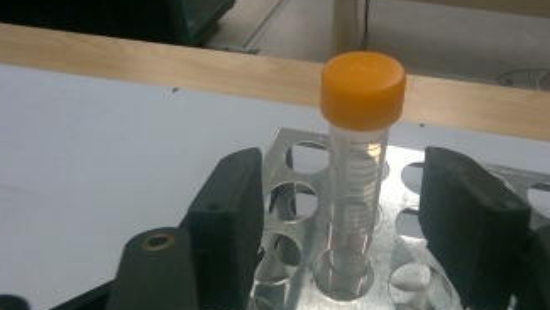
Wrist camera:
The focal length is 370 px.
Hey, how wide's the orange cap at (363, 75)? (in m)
approx. 0.019 m
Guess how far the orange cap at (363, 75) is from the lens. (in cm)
approx. 8.8 cm
